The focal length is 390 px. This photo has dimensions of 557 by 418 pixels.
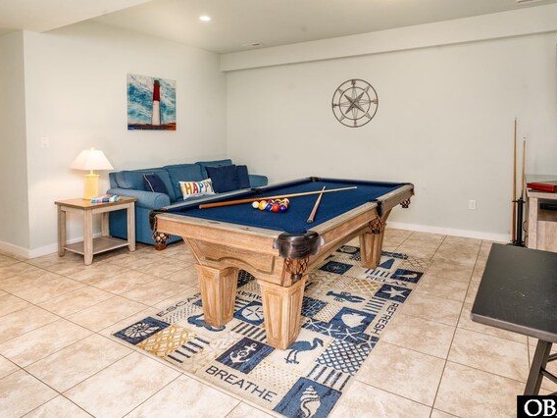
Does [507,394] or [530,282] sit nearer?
[530,282]

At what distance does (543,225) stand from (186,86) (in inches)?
193

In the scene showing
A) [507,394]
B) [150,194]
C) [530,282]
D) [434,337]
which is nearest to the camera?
[530,282]

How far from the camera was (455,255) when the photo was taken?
420 centimetres

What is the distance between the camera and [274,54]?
5.95 m

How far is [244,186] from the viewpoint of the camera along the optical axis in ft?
19.3

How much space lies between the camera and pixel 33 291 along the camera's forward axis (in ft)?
10.5

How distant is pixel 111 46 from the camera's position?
4.71 metres

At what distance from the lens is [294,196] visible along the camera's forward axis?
3.24 meters

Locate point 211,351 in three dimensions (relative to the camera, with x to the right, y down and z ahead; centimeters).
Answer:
(-40, 85, 230)

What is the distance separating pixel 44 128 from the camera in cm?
412

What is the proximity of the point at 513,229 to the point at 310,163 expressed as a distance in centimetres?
288

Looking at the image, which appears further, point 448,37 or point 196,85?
point 196,85

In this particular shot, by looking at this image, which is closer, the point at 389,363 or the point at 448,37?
the point at 389,363

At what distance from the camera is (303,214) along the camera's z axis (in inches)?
99.9

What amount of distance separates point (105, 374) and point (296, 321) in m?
1.09

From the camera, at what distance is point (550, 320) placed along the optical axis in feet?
3.24

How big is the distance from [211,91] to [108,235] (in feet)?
9.71

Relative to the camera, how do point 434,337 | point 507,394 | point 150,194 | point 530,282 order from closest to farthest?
point 530,282 → point 507,394 → point 434,337 → point 150,194

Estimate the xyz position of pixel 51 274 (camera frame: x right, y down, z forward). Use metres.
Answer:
(-2.14, 0.61, 3.64)

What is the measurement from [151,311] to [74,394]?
0.97 metres

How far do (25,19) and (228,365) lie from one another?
3.49 m

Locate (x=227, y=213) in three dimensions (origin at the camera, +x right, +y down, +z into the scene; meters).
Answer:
(-0.34, 0.03, 2.53)
